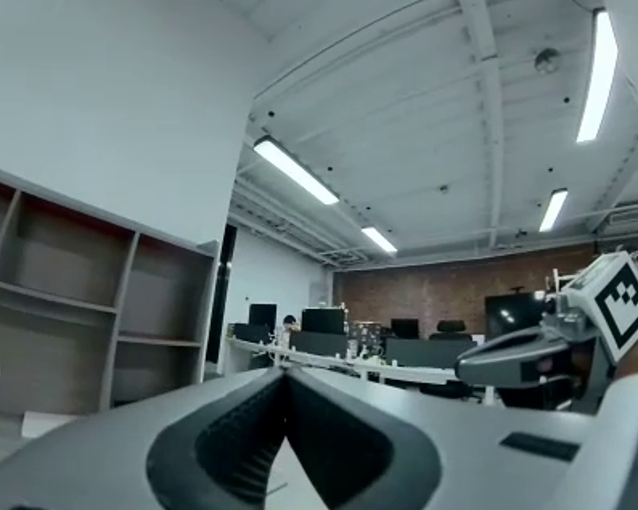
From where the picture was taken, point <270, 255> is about 15.8 ft away.
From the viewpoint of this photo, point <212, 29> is 3.1 ft away.
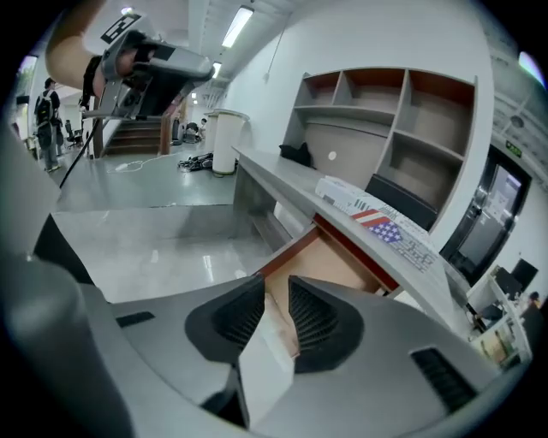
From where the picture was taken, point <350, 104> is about 1.6 ft away.
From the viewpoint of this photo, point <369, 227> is 0.6 ft away.
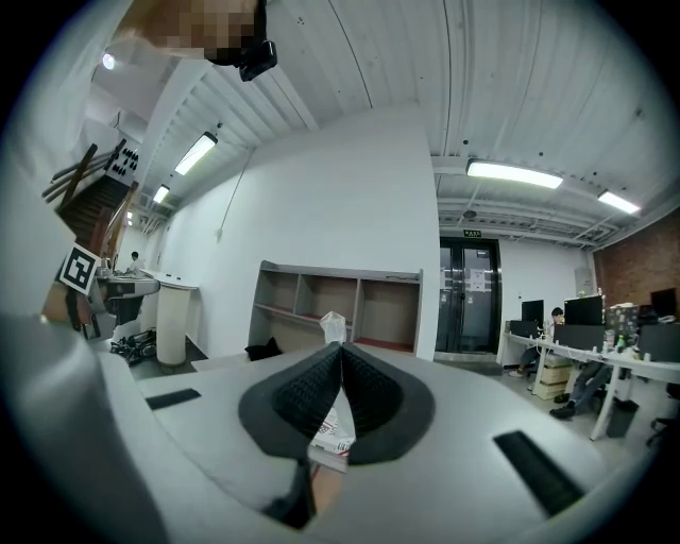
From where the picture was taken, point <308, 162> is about 4.0 ft away.
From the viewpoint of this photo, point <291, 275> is 3.2 ft away.
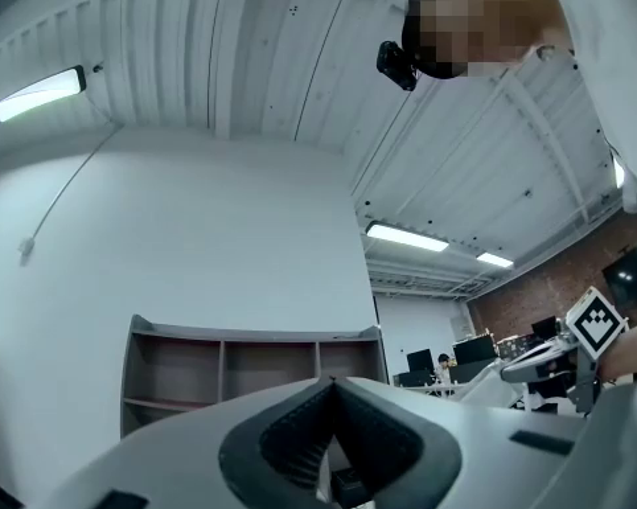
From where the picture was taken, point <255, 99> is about 4.5 ft away.
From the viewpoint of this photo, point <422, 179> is 6.7 ft away.
